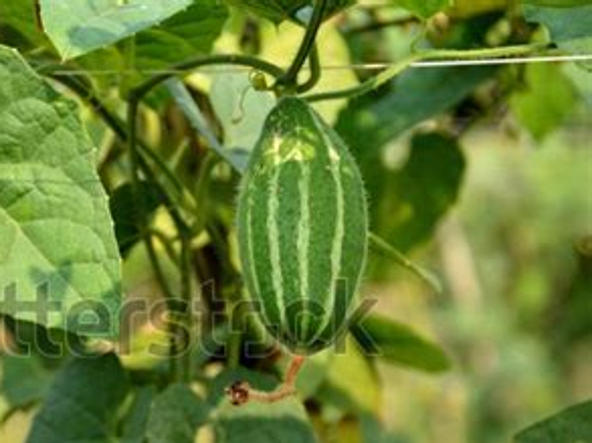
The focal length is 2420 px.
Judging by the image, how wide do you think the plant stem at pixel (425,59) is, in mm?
3 millimetres
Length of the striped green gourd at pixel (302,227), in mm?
83 millimetres
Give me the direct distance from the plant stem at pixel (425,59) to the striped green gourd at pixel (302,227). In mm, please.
112 millimetres
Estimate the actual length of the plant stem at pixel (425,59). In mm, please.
82 millimetres
